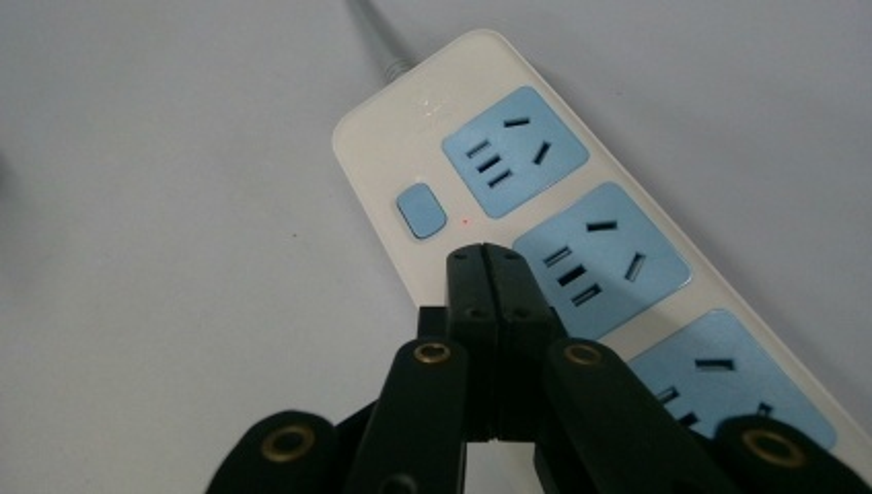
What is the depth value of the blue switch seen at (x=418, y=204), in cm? Estimated at 13.8 centimetres.
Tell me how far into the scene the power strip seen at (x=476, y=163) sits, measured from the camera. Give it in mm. 136 millimetres.
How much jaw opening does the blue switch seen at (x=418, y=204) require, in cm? Somewhere near 1.1 centimetres.
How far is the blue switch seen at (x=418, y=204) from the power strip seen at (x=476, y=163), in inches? About 0.8 inches apart.
